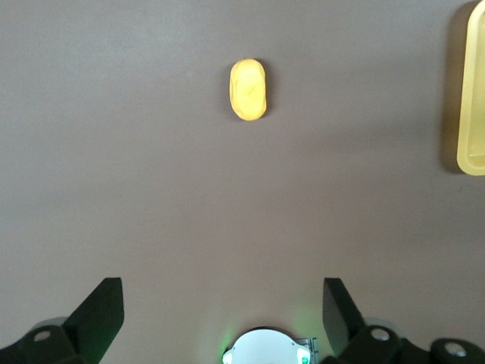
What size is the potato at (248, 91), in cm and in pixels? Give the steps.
Real span: about 9.0 cm
Edges: (248, 59), (248, 120)
Span in the image = 120 - 59 = 61 px
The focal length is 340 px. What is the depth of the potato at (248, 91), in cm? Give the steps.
Depth = focal length * real span / span in the image = 340 * 9.0 / 61 = 50.2 cm
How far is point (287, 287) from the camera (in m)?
0.667
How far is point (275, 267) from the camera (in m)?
0.654
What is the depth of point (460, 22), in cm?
48.4
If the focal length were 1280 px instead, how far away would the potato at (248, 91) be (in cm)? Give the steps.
Depth = focal length * real span / span in the image = 1280 * 9.0 / 61 = 188.9 cm
